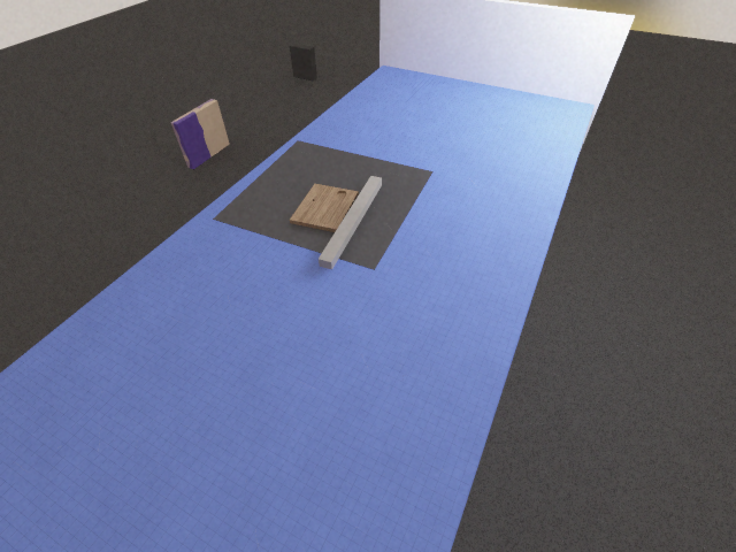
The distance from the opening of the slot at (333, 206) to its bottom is 6 millimetres.
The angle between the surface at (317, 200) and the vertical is 90 deg.
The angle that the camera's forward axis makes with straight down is 43 deg.
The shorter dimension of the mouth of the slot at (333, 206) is 22 millimetres.
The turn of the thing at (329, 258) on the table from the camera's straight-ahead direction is 21 deg.
